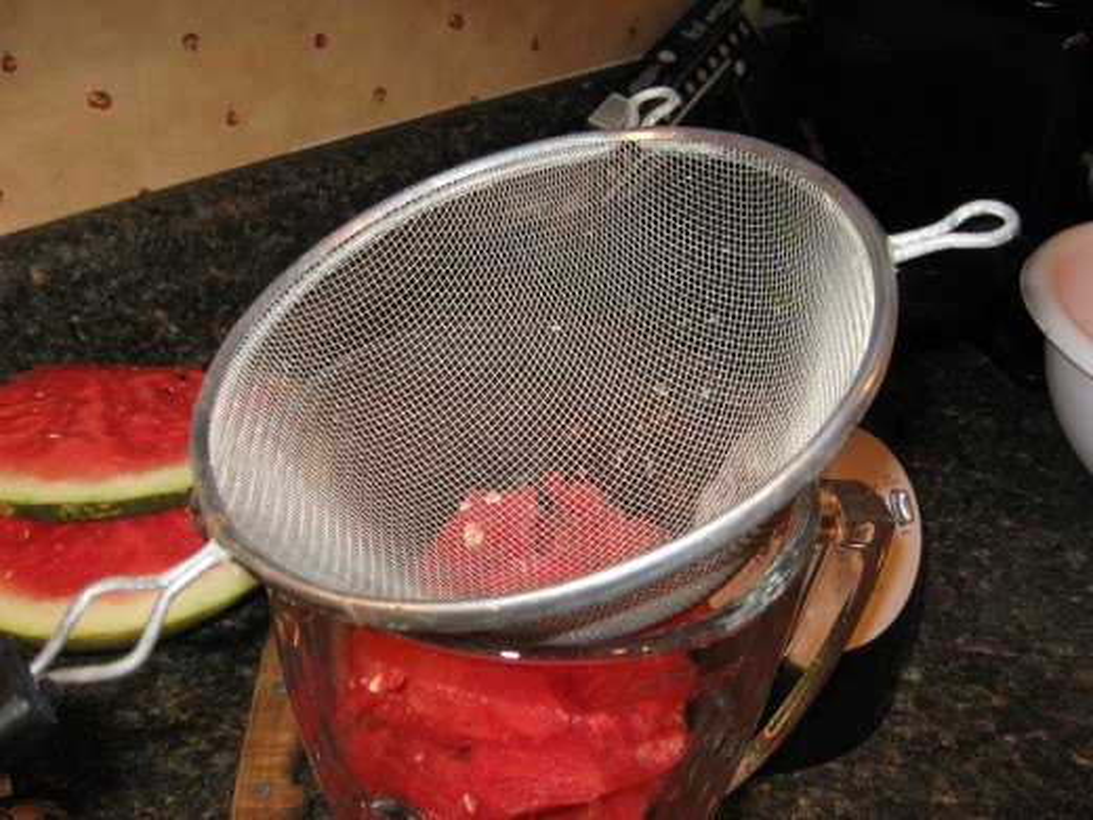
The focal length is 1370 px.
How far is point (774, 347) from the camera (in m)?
0.45
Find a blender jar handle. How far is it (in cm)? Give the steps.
Position in the image: (827, 604)
Endpoints: (730, 789), (871, 488)
Apparent size = √((871 − 730)² + (789 − 488)²) = 332 px
Real size ≈ 9.4 cm
Distance = focal length × real size / apparent size = 1370 × 9.4 / 332 = 38.8 cm
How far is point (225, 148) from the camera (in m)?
0.53
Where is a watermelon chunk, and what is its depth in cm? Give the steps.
Position in the image: (530, 539)
Endpoints: (415, 564), (652, 522)
Apparent size = √((652 − 415)² + (564 − 522)²) = 241 px
Real size ≈ 7.4 cm
Distance = focal length × real size / apparent size = 1370 × 7.4 / 241 = 42.1 cm
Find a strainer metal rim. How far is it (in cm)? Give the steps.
Position in the image: (627, 568)
Endpoints: (211, 537), (892, 297)
Apparent size = √((892 − 211)² + (537 − 297)²) = 722 px
Real size ≈ 17.1 cm
Distance = focal length × real size / apparent size = 1370 × 17.1 / 722 = 32.4 cm
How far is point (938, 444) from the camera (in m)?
0.56
